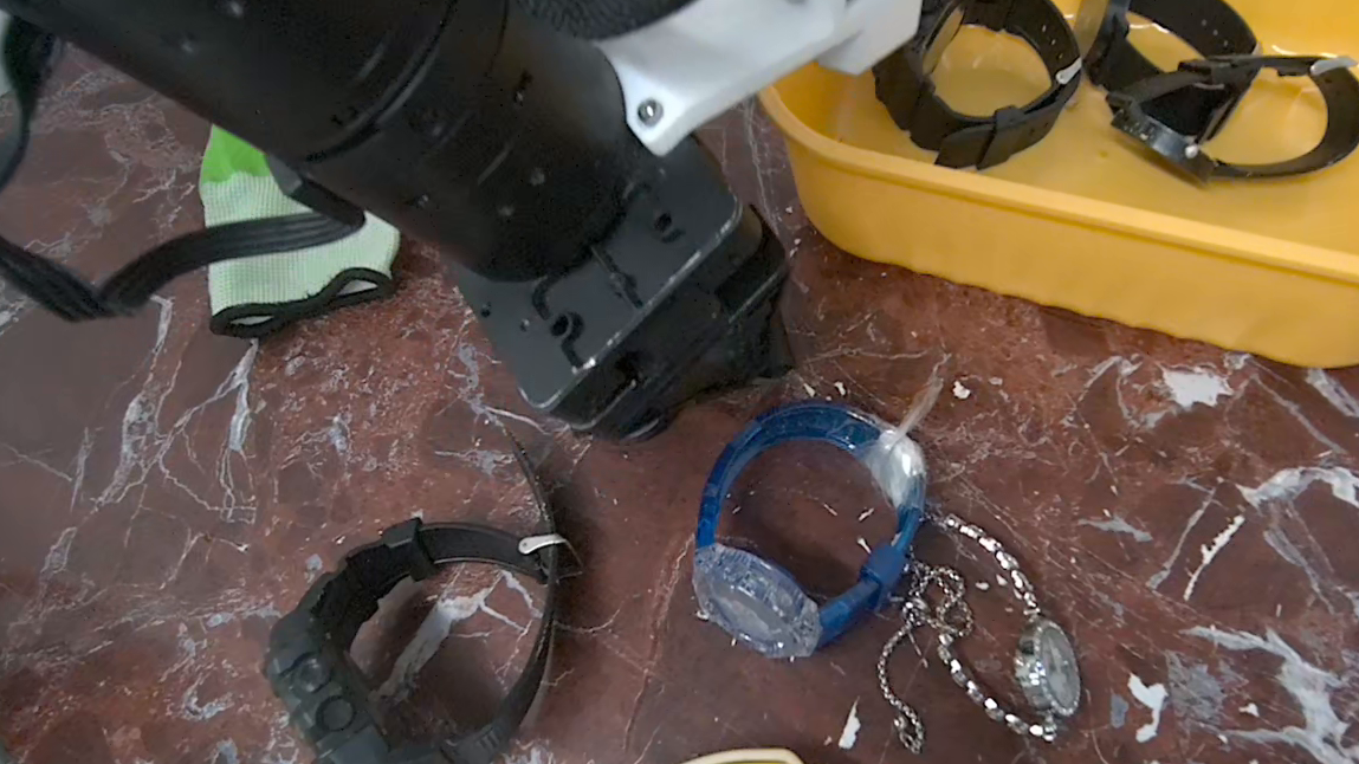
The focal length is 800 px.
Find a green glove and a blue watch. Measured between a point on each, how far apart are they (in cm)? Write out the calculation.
Green glove: at (270, 291), depth ≈ 31.7 cm
Blue watch: at (751, 596), depth ≈ 22.2 cm
Gap across the image ≈ 21.7 cm
Depth gap = 31.7 − 22.2 = 9.5 cm
Total distance = √(gap across the image² + depth gap²) = √(21.7² + 9.5²) = 23.7 cm
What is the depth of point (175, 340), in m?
0.330
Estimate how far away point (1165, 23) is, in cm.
32.1
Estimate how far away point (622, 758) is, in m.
0.243
